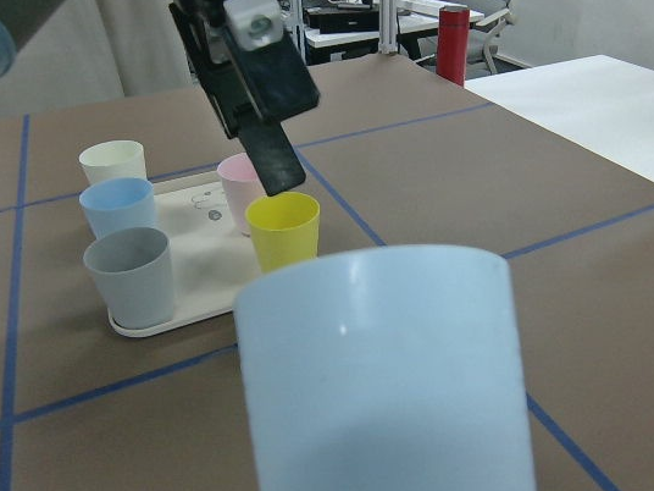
Checking pixel (438, 213) against pixel (652, 314), the one with less depth is pixel (652, 314).
In this image, the depth of pixel (134, 133) is roughly 998 mm.
The estimated distance from pixel (117, 291) to pixel (297, 485) is 449 mm.
